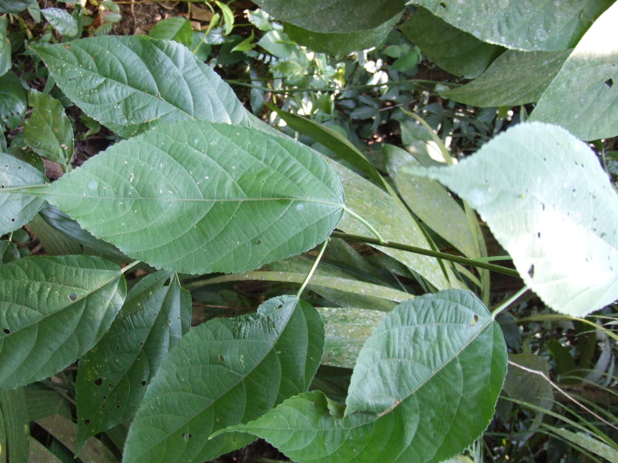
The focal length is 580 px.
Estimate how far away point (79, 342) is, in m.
0.51
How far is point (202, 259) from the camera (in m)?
0.45
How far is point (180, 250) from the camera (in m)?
0.44
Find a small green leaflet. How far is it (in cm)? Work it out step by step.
Pixel: (204, 197)
Edge pixels: (37, 193), (344, 200)
Apparent size = sqrt((344 - 37)**2 + (200 - 193)**2) = 307 px
Physical size ~ 23.7 cm
Distance = focal length * physical size / apparent size = 580 * 23.7 / 307 = 44.8 cm
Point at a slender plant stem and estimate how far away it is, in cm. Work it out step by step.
Pixel: (426, 253)
Edge pixels: (331, 232), (518, 272)
Apparent size = sqrt((518 - 331)**2 + (272 - 232)**2) = 191 px
Physical size ~ 17.6 cm
Distance = focal length * physical size / apparent size = 580 * 17.6 / 191 = 53.4 cm
